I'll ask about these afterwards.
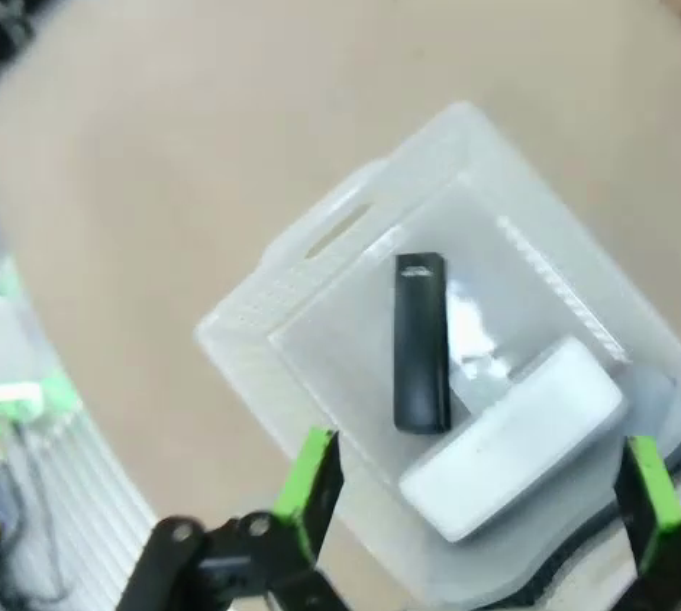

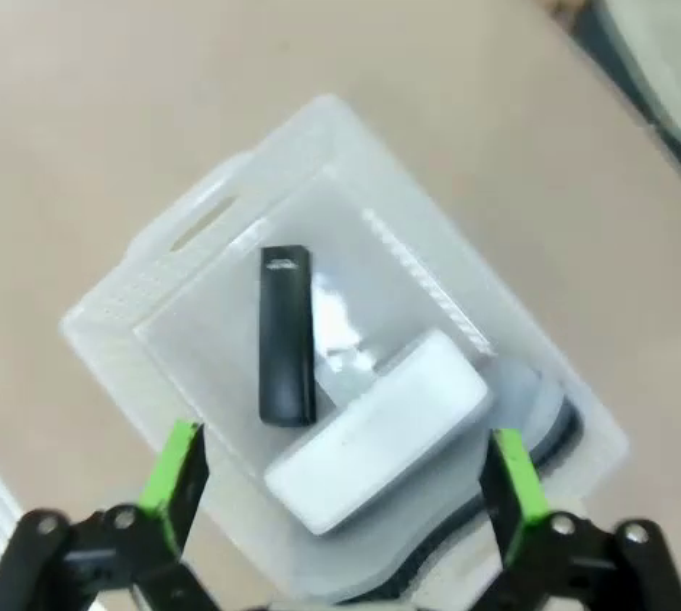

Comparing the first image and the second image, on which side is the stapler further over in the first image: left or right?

right

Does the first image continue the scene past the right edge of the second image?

no

